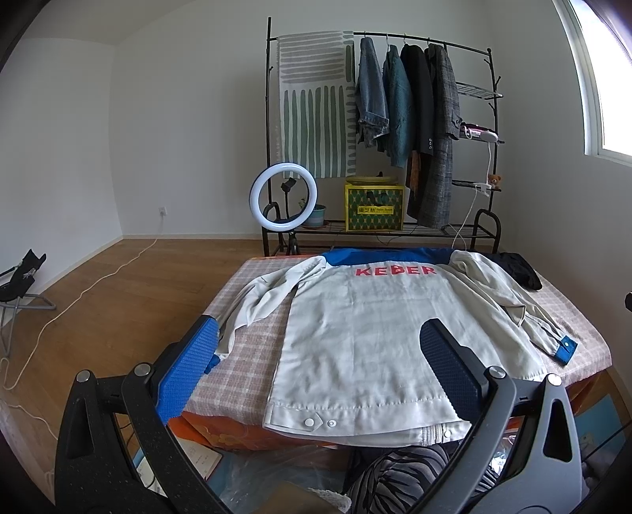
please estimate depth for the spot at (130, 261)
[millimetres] 1552 mm
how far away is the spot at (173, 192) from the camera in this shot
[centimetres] 184.5 cm
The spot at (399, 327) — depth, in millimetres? 481 mm
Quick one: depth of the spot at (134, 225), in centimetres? 204.2 cm
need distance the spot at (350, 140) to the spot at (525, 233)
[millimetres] 1347 mm
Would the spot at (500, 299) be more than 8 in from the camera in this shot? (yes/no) yes
